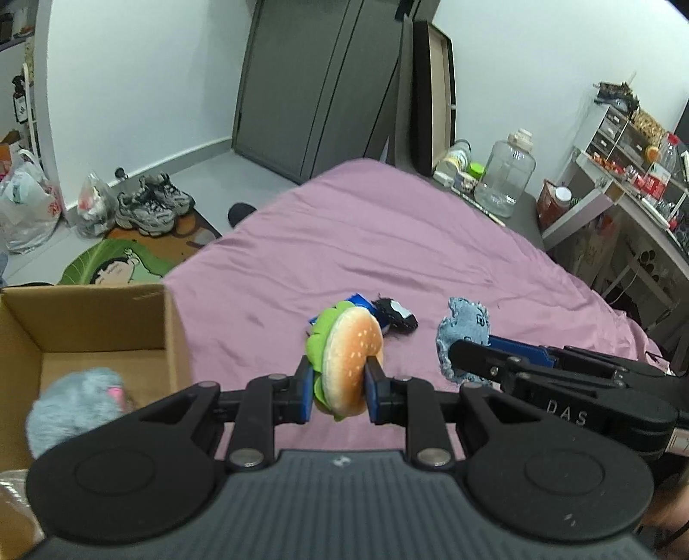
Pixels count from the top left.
What's the camera's distance to the denim plush at 463,332?
1) 4.3 inches
2) 7.9 inches
=> 2
Depth check: is the open cardboard box at 99,319 in front of the grey furry toy at 78,401 from the camera's point of view?
1) Yes
2) No
=> 2
How far away from the viewer does the pink bedsheet at 388,241 sit?
1) 17.9 inches
2) 29.9 inches
=> 1
I want to know how far the small black-and-white soft toy at 395,318 is from the camera.
1) 19.3 inches
2) 5.9 inches
3) 8.8 inches
4) 13.1 inches
=> 4
Range to the plush hamburger at 348,360?
1) 5.4 inches
2) 3.2 inches
3) 1.9 inches
=> 1
In this picture, how far from the camera is the spot at 523,404?
1) 3.1 inches
2) 0.8 inches
3) 1.6 inches
=> 1
Compute the depth of the spot at 197,356 in camera coordinates.
1) 10.9 inches
2) 6.4 inches
=> 1
